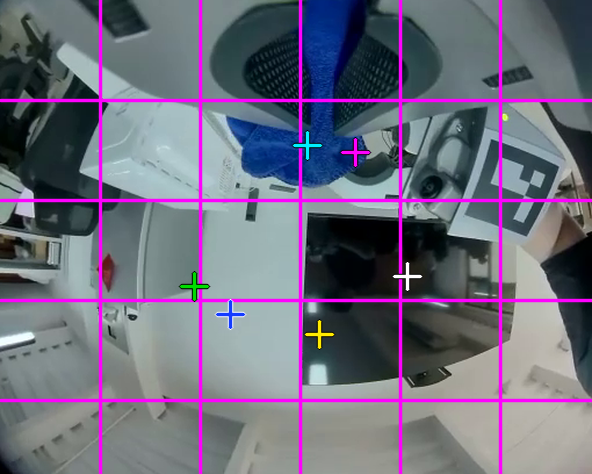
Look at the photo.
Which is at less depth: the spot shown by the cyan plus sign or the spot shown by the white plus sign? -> spot shown by the cyan plus sign
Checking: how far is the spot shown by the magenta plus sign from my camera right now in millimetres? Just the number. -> 112
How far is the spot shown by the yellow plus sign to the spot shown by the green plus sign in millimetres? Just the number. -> 996
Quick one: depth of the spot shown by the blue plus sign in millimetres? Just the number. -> 1211
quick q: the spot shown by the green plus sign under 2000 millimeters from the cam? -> yes
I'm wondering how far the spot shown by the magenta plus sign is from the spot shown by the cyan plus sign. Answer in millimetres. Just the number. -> 37
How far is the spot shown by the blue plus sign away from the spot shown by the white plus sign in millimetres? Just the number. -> 1166
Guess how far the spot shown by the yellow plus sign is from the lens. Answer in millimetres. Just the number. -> 630
